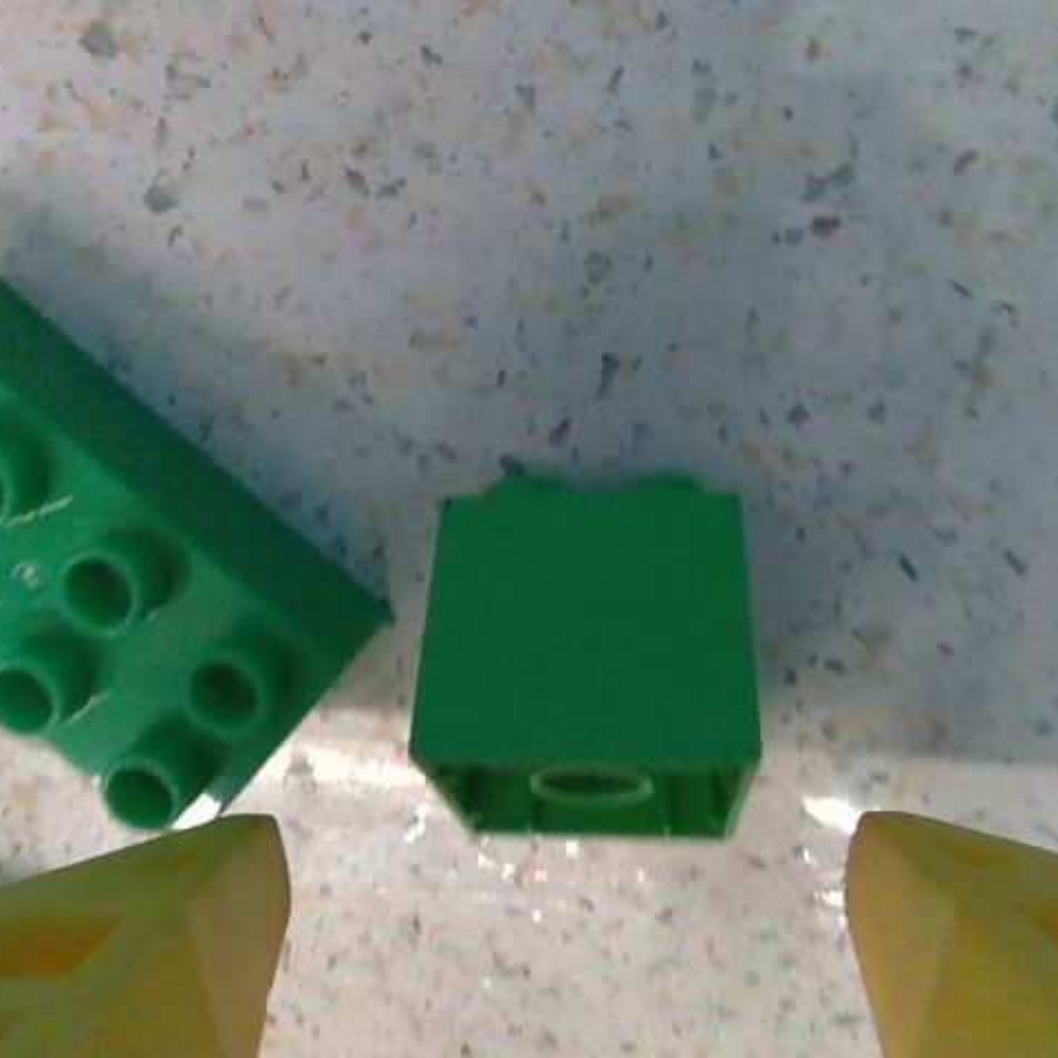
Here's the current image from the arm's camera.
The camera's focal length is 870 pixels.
(1) Judging by the image, how wide do you think the small green brick seen at (587, 657) is? Report lengths in cm. Just the number.
Solution: 3.2
(2) Measure the straight-line distance from the speckled table seen at (990, 265) to the longer green brick seen at (65, 569). Report lengths in cm. Just the number.
Solution: 10.2
